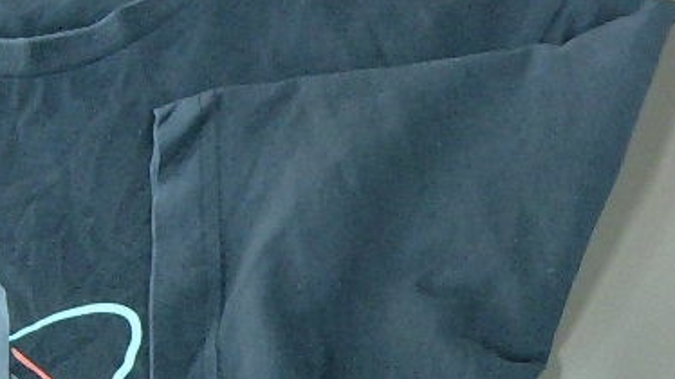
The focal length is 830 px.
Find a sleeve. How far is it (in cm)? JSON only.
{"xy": [385, 244], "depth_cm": 25.2}
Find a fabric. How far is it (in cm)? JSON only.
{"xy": [184, 233], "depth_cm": 27.4}
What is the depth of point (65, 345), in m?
0.275
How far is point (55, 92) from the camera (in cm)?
30.4
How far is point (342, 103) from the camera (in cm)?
27.2
